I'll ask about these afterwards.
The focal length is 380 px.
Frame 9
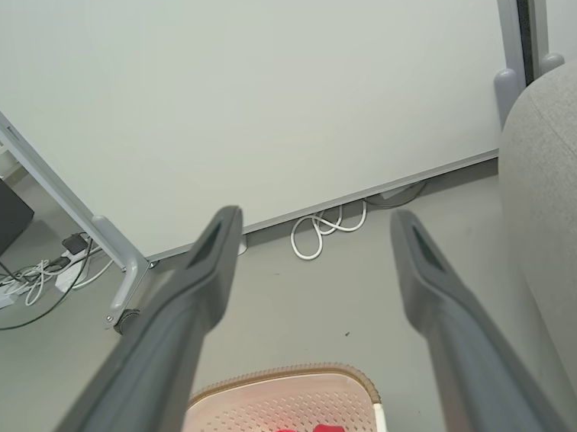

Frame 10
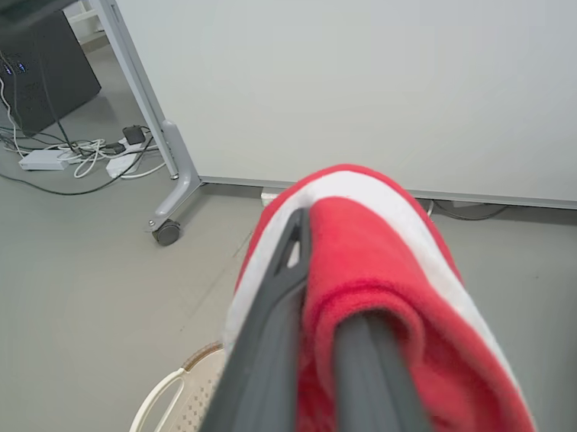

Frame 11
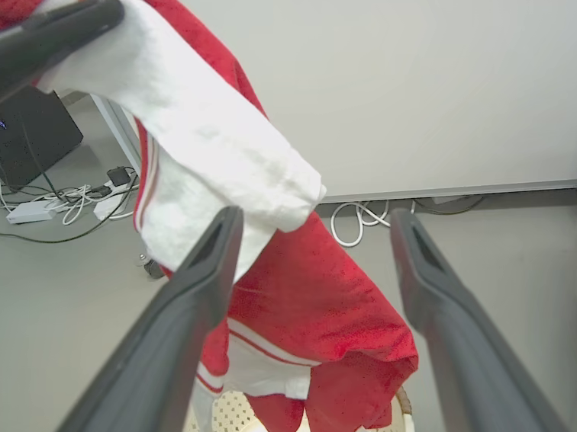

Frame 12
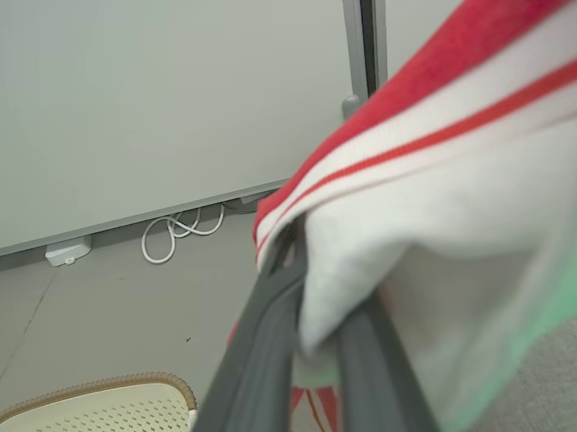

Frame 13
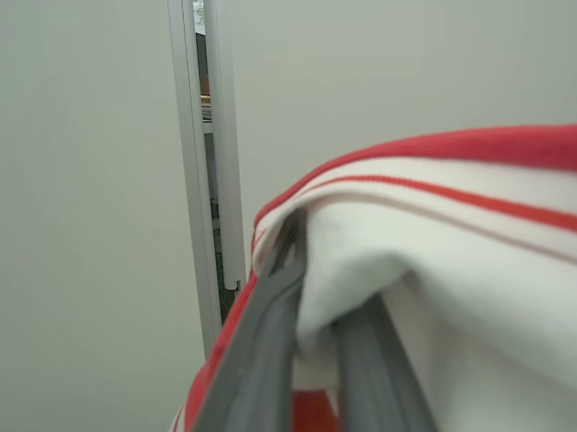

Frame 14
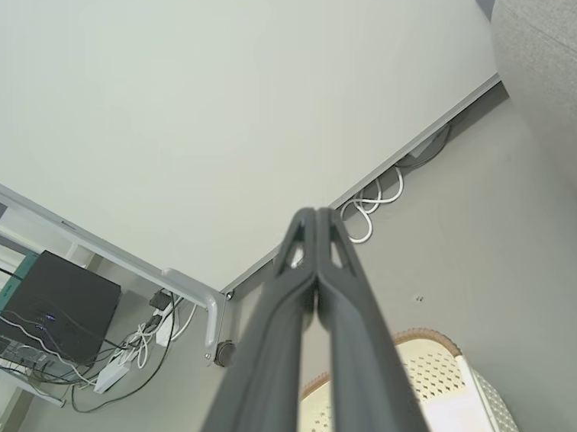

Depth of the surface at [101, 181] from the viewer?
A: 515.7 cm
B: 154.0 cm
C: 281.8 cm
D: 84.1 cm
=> D
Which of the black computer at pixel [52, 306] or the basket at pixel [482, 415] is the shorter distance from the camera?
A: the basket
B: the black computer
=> A
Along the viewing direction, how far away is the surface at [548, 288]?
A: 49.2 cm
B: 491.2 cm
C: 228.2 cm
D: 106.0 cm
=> A
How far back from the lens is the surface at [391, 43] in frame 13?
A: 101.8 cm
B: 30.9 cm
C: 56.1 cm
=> C
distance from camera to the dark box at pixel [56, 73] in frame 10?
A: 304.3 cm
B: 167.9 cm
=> B
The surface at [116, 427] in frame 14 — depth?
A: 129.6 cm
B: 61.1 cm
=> A
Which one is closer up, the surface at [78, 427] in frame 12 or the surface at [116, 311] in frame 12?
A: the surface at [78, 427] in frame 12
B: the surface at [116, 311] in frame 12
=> A
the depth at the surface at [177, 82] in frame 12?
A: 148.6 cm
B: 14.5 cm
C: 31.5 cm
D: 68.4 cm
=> D
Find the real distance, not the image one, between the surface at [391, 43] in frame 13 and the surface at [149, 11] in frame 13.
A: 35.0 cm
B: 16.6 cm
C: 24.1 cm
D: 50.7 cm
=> A
